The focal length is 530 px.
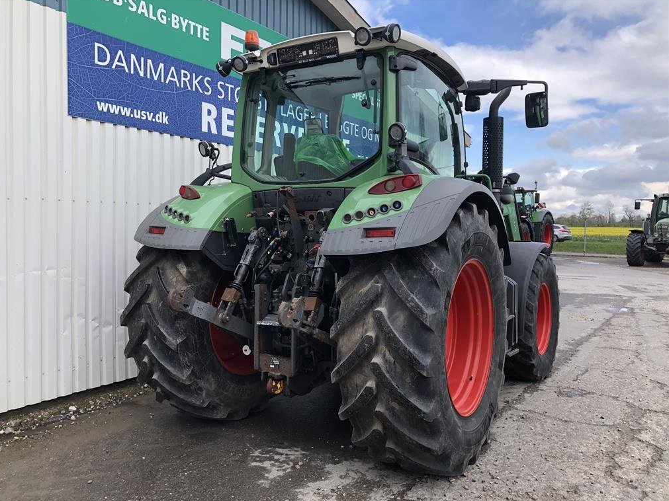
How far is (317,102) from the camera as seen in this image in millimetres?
3835

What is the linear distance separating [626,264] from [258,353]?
21.5 metres

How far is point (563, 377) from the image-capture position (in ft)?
17.2

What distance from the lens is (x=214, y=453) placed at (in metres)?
3.42

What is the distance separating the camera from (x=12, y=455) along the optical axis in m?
3.56

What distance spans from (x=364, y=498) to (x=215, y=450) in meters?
1.15

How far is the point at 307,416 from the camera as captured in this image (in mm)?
4109

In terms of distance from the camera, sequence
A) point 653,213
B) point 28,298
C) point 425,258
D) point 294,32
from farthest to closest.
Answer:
point 653,213 → point 294,32 → point 28,298 → point 425,258

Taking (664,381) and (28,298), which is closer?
(28,298)

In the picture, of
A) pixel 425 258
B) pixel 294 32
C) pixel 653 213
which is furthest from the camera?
pixel 653 213

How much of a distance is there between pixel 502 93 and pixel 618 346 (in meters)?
3.77

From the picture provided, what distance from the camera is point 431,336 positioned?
2705mm

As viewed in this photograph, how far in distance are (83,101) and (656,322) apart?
8.44m

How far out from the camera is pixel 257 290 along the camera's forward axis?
3.32m

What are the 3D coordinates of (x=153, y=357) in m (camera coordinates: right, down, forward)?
(-1.21, 0.71, 3.50)

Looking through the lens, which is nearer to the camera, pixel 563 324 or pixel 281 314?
pixel 281 314

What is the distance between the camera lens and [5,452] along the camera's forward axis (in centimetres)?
362

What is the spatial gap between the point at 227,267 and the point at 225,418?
3.60ft

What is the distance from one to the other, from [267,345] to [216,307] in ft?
1.68

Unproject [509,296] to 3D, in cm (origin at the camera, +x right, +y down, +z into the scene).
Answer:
(145, 38, 436)

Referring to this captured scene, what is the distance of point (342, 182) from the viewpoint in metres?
3.50

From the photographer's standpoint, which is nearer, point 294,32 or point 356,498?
point 356,498

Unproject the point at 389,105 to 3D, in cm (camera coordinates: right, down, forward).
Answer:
(35, -94, 339)
